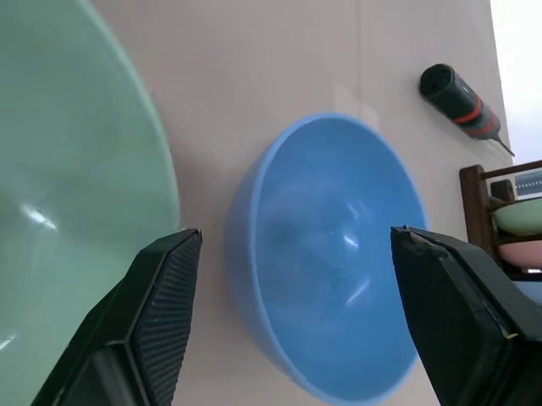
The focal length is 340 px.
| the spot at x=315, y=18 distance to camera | 26.2 centimeters |
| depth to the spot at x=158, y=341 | 6.7 centimeters |
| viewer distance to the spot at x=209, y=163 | 17.5 centimeters |
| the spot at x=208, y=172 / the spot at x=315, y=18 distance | 17.2 centimeters |
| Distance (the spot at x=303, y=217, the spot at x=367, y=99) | 15.0 centimeters |
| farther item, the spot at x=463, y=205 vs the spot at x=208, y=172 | the spot at x=463, y=205 |
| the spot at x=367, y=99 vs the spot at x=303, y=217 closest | the spot at x=303, y=217 |
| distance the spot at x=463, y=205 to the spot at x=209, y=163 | 36.7 centimeters |
